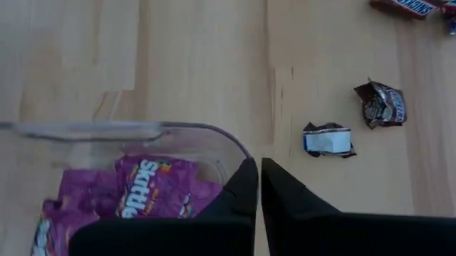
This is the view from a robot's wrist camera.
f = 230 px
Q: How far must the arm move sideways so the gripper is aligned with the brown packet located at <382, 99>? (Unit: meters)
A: Roughly 0.106 m to the right.
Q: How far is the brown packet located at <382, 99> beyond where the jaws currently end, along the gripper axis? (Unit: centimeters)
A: I'd say 7.9 cm.
